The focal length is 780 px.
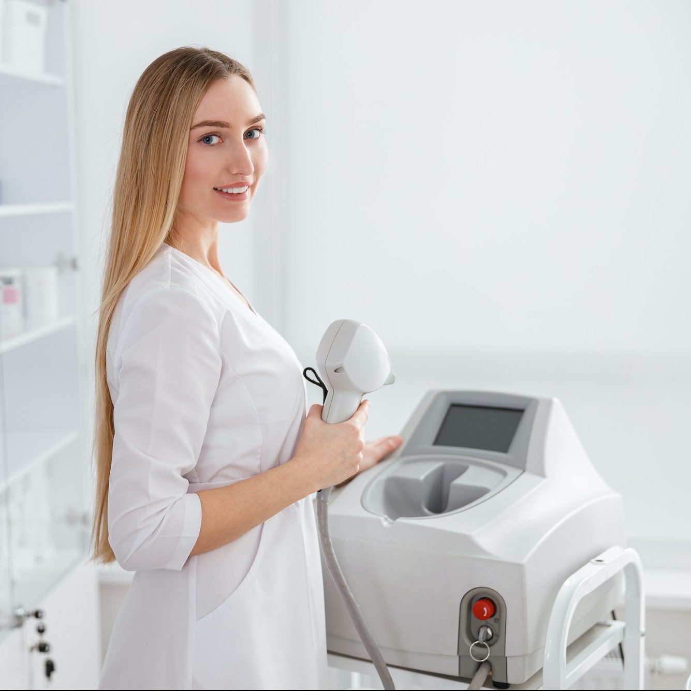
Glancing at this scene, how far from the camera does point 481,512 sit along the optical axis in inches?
46.9

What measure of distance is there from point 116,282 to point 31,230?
1.21 m

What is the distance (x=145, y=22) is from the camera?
2199 millimetres

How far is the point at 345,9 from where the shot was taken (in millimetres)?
2148

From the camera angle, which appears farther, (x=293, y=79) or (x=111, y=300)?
(x=293, y=79)

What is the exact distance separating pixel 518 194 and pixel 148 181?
130 centimetres

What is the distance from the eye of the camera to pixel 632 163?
2.05 metres

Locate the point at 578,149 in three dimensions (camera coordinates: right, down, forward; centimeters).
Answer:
(62, -52, 207)

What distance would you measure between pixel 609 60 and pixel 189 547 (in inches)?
66.2

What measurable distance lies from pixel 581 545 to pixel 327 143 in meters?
1.39

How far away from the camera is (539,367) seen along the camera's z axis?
218cm

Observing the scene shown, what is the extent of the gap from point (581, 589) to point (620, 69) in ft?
4.74

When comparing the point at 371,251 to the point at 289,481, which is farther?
the point at 371,251

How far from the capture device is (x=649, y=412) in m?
2.14

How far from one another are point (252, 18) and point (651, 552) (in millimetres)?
1871

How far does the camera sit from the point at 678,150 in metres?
2.02

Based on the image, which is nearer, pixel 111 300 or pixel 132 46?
pixel 111 300

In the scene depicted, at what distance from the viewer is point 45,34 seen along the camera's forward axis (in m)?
2.11

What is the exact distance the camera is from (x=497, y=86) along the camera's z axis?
2.09 m

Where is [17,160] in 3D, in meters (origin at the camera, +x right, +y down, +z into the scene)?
(-0.88, -0.50, 2.10)

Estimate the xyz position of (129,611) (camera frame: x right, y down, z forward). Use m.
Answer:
(-0.30, 0.37, 1.10)
